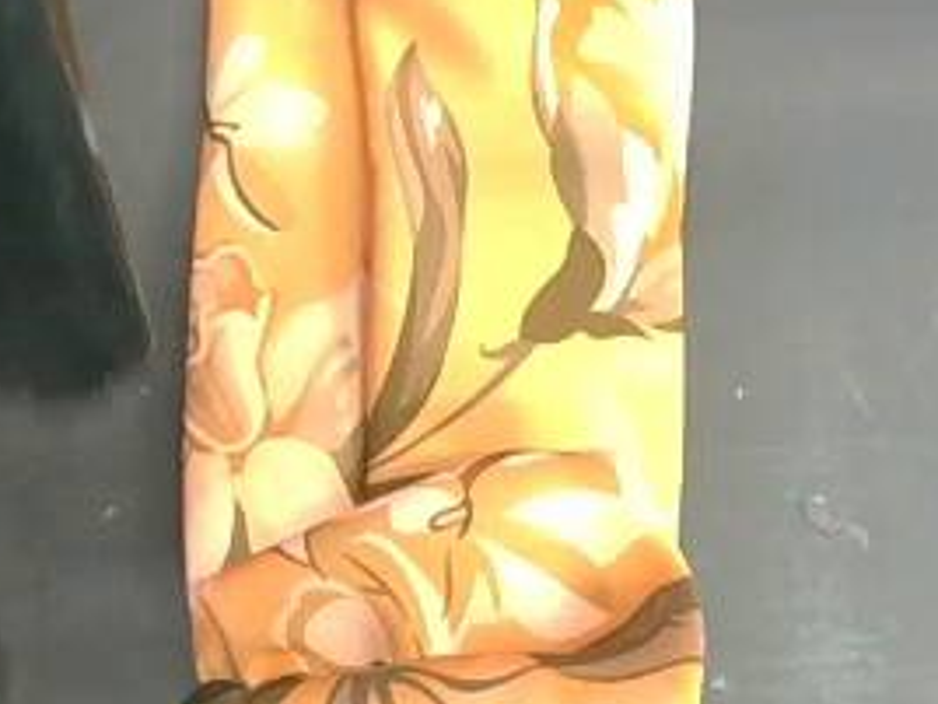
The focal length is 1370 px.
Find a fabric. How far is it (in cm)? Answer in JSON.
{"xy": [442, 590], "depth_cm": 13.0}
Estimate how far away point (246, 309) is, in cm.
14.9
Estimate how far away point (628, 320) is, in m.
0.145
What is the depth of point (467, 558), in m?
0.131
